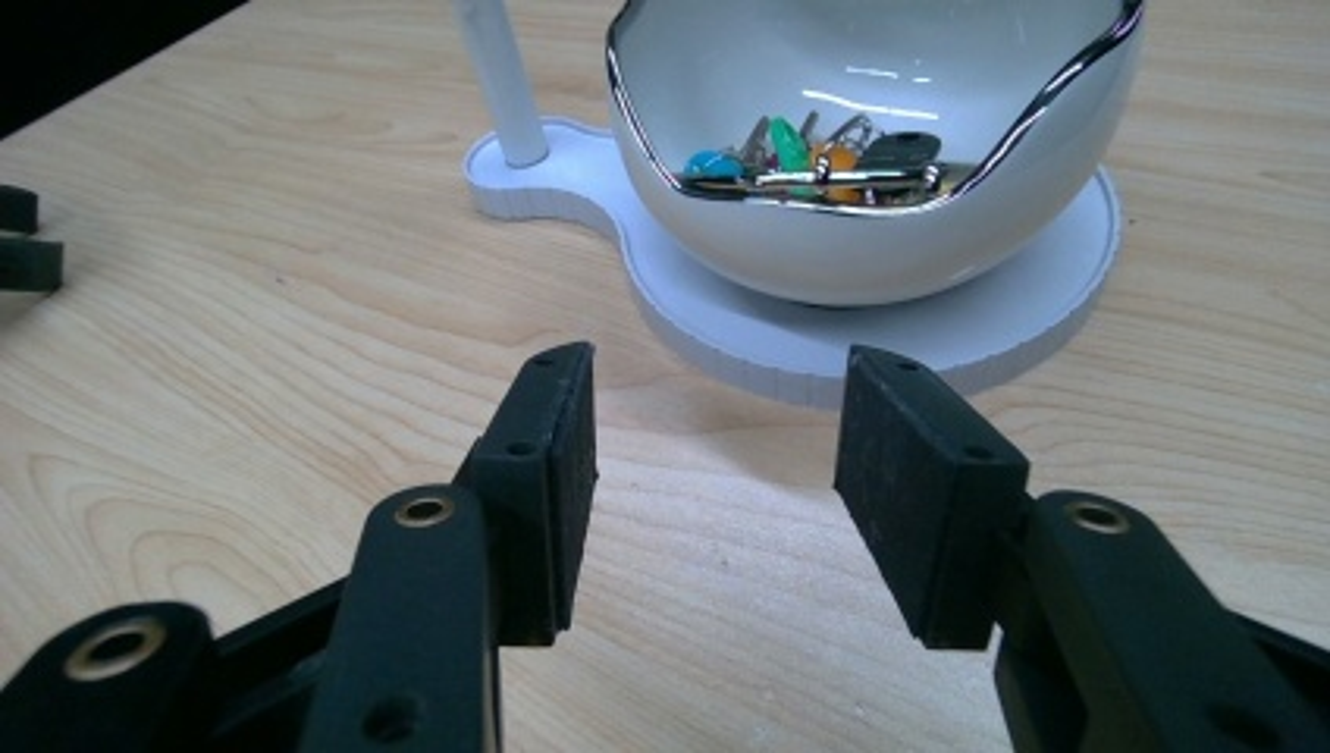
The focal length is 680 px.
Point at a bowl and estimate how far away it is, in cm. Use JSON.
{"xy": [861, 139], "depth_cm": 22.5}
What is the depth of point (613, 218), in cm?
25.9
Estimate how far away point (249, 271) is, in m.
0.306
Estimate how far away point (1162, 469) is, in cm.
17.5
